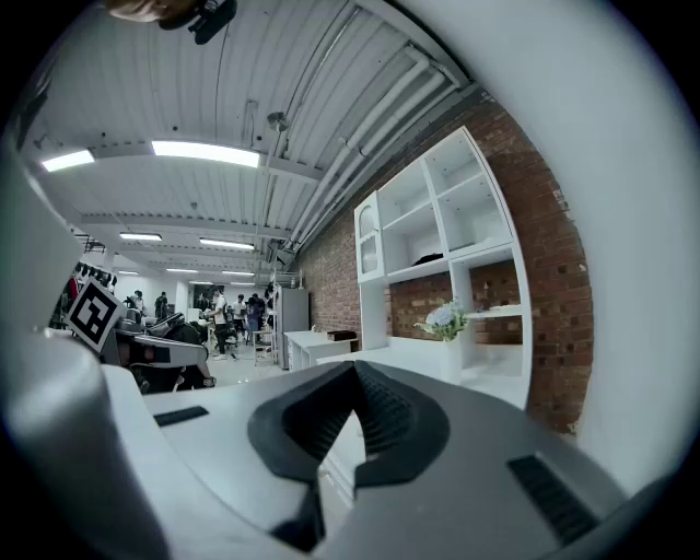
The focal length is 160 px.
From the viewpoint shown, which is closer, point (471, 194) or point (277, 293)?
point (471, 194)

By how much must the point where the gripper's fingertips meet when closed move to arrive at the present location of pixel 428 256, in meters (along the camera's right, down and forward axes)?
(0.381, -0.174, 0.666)

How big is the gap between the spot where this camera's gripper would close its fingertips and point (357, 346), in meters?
1.740

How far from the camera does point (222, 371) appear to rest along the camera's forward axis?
224.1 centimetres

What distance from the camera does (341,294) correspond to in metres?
2.075

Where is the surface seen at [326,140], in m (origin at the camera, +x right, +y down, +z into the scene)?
(-0.292, -1.557, 1.493)

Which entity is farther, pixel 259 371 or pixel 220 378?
pixel 259 371

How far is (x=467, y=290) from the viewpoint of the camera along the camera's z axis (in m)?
0.717

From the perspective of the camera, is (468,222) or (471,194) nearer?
(471,194)

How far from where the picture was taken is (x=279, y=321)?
2711mm

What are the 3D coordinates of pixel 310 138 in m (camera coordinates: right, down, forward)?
(-0.470, -1.568, 1.451)

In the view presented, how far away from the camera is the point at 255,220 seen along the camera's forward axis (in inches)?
114.01

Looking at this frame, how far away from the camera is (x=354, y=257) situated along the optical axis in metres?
1.872

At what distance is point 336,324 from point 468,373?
5.875ft

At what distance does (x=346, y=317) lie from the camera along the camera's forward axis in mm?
1957

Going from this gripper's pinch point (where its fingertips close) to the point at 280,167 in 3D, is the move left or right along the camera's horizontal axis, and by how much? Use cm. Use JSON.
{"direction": "left", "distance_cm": 84.6}

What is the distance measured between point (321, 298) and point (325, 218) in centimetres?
131.7

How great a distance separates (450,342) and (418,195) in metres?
1.028

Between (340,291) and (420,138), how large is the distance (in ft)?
6.082

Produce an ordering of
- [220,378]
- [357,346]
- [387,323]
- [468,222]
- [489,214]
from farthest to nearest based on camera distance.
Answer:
[220,378]
[357,346]
[387,323]
[468,222]
[489,214]

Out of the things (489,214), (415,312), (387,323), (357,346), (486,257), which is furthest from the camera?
(357,346)

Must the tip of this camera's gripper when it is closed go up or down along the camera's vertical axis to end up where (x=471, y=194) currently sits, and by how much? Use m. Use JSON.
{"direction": "up", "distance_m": 0.478}

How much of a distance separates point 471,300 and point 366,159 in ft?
5.236

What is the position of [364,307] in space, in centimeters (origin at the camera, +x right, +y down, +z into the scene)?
(8.8, 20.1, 121.1)

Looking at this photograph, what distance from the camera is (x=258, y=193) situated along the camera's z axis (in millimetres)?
2187

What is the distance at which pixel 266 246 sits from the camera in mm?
3994

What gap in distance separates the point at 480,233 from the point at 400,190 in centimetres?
61.8
